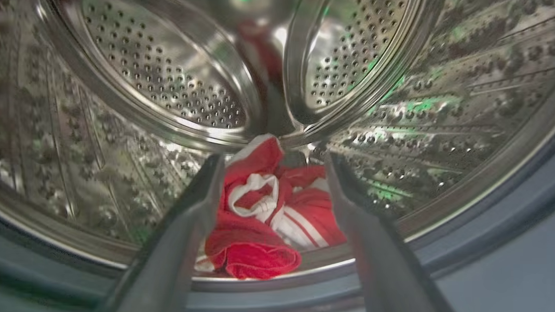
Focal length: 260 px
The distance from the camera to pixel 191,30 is 38.4 centimeters.
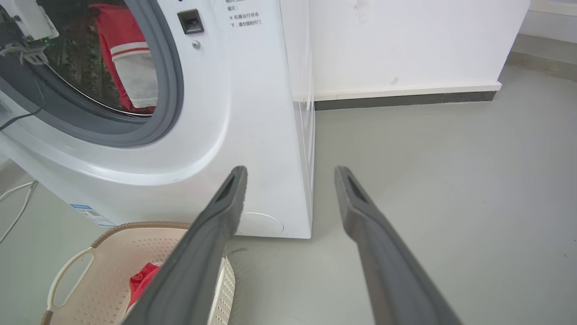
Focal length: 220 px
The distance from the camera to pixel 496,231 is 48.4 centimeters.
